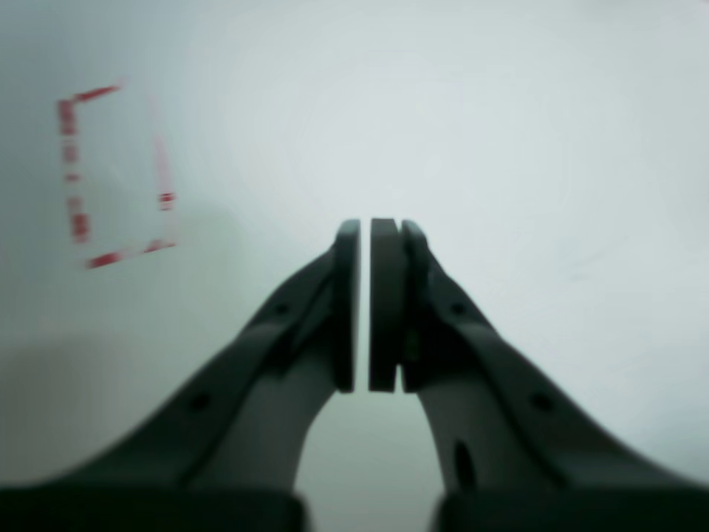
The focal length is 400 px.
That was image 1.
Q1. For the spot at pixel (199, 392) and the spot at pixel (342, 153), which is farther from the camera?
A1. The spot at pixel (342, 153).

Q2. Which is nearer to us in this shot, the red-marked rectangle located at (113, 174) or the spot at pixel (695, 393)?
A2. The spot at pixel (695, 393).

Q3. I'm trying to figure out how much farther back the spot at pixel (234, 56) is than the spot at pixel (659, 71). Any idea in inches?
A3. 2.9 inches.

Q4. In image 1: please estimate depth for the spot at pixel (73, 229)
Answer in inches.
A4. 13.3 inches.

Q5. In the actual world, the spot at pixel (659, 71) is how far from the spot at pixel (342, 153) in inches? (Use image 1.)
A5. 8.9 inches.

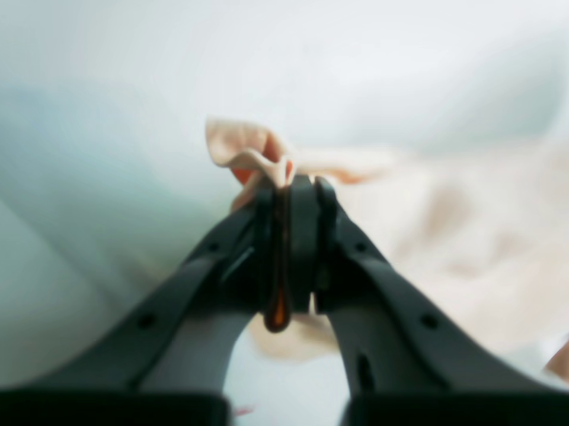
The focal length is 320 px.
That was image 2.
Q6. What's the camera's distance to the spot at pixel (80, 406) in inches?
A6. 1.6 inches.

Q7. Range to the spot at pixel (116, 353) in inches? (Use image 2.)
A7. 2.3 inches.

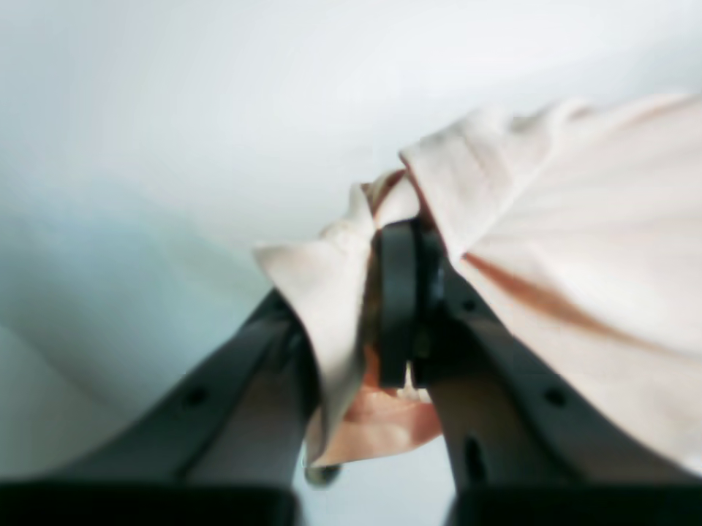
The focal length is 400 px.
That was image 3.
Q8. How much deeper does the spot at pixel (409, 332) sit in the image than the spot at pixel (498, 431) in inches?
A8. 1.2 inches.

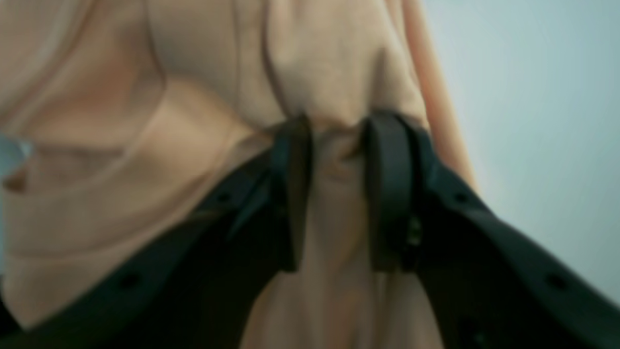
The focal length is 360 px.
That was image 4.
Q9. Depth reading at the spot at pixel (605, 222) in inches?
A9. 4.1 inches.

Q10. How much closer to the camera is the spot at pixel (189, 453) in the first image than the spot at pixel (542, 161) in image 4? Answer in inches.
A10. 2.1 inches.

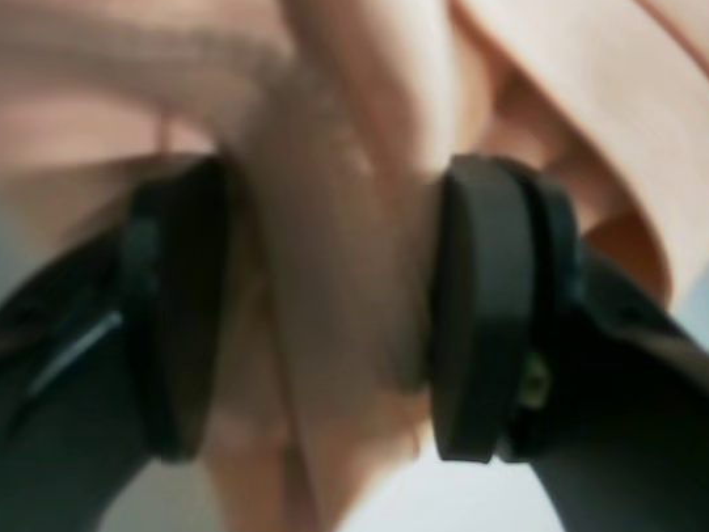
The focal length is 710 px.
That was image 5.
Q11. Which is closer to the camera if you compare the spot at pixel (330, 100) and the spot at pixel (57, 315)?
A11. The spot at pixel (57, 315).

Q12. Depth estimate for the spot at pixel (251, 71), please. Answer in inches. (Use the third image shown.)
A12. 18.2 inches.

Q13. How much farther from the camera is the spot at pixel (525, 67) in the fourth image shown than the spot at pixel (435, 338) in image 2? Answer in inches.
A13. 1.7 inches.

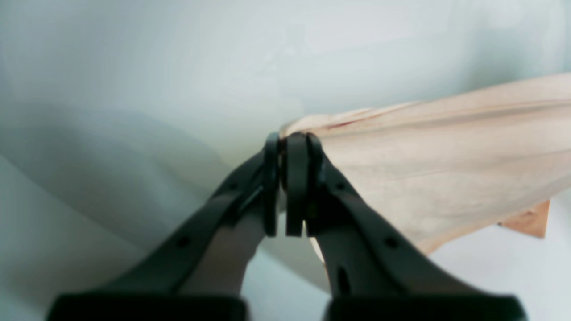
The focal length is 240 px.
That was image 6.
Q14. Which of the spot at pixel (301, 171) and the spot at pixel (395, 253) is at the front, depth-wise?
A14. The spot at pixel (395, 253).

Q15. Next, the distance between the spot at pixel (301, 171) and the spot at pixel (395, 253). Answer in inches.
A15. 1.7 inches.

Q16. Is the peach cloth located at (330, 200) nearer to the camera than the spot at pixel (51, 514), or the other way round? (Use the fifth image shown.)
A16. The spot at pixel (51, 514).

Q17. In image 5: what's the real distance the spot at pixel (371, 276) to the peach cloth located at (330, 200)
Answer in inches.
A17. 0.5 inches.

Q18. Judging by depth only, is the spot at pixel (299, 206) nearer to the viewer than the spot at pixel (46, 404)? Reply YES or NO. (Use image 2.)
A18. NO.

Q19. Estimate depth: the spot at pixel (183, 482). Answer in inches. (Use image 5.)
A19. 4.5 inches.

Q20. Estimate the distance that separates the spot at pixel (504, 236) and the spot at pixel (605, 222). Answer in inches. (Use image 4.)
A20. 2.6 inches.

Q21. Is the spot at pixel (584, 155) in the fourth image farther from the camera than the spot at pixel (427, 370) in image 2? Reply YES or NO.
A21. YES.

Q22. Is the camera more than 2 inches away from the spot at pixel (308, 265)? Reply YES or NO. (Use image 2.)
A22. YES.

